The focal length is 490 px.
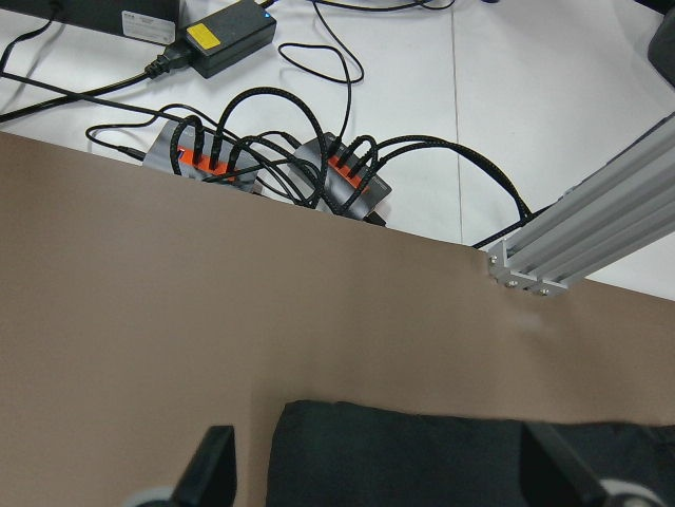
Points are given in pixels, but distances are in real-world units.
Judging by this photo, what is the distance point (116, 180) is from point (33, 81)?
0.525 ft

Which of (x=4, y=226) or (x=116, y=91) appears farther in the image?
(x=116, y=91)

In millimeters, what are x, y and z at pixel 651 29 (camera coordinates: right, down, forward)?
(627, -455, 975)

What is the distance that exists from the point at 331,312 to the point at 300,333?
0.100 ft

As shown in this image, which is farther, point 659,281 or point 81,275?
point 659,281

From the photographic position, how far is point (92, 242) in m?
0.336

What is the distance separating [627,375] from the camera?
17.59 inches

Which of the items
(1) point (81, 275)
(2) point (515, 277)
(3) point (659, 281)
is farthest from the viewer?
(3) point (659, 281)

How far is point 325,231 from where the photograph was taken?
40.1 centimetres

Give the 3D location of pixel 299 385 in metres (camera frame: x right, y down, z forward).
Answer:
(-0.027, 0.090, 0.345)

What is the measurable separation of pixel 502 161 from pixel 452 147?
0.220 meters

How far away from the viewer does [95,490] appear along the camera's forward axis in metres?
0.278

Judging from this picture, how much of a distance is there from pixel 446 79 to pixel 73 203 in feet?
1.720

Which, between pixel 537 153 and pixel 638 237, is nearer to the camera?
pixel 638 237

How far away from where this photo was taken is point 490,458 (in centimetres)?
36.8

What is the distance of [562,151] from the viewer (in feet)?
2.287

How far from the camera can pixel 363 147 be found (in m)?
0.573

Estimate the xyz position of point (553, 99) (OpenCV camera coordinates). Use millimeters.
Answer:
(329, -239, 749)

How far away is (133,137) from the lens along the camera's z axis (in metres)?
0.474

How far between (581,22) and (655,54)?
0.481 ft

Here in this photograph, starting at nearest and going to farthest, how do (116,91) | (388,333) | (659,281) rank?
(388,333)
(116,91)
(659,281)

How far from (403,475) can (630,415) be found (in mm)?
231

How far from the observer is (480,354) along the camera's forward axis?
15.91 inches
